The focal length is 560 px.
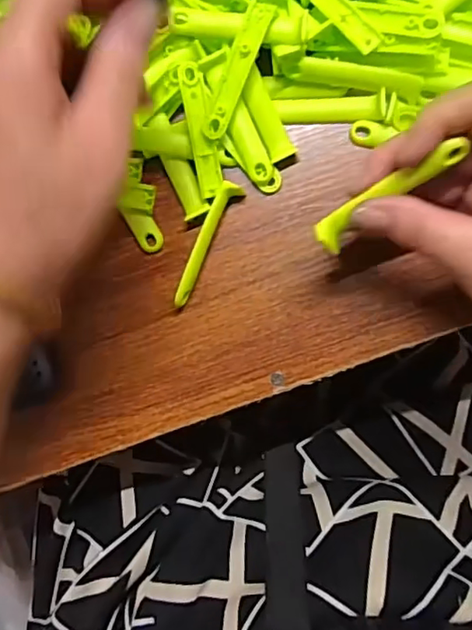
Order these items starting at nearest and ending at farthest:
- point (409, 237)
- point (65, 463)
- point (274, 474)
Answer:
point (409, 237)
point (65, 463)
point (274, 474)

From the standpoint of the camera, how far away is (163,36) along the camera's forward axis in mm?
303

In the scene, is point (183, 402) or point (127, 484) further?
point (127, 484)

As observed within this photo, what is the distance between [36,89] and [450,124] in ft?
0.548

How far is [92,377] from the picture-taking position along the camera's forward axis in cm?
33.4

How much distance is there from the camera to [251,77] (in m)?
0.308

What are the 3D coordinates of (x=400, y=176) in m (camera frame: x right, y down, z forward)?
(0.074, -0.063, 0.252)

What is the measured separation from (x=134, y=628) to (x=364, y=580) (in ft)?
0.482

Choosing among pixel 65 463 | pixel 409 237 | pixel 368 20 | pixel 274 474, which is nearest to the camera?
pixel 409 237

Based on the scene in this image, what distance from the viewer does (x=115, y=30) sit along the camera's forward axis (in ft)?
0.687

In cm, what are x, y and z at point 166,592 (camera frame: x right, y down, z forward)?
(-4.5, 17.3, 37.0)

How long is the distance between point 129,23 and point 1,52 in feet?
0.173

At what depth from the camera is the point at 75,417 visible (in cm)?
33.5

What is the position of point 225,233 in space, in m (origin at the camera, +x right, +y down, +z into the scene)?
(-0.007, -0.048, 0.325)

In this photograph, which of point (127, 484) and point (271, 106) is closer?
point (271, 106)

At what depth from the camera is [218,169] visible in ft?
1.041

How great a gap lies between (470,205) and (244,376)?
0.151 meters

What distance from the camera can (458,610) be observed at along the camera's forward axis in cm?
33.6

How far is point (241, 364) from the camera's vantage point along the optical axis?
327 millimetres

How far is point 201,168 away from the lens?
316 millimetres

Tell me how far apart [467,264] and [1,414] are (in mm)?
213

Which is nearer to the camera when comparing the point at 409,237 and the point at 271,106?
the point at 409,237

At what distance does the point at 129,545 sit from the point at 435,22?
1.233 feet
